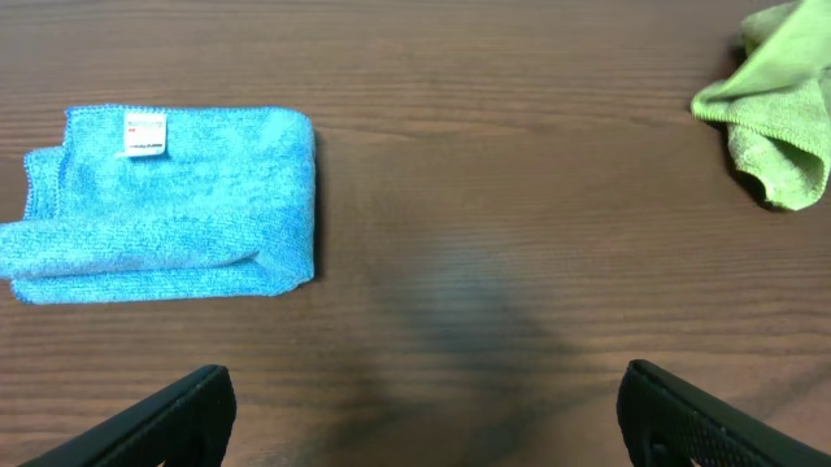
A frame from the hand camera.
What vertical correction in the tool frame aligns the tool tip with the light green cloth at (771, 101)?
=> up by 2.6 cm
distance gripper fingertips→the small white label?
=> about 24.1 cm
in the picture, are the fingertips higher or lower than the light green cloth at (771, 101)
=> lower
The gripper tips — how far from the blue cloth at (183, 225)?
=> about 17.0 cm
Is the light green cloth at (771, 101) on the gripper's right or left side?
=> right
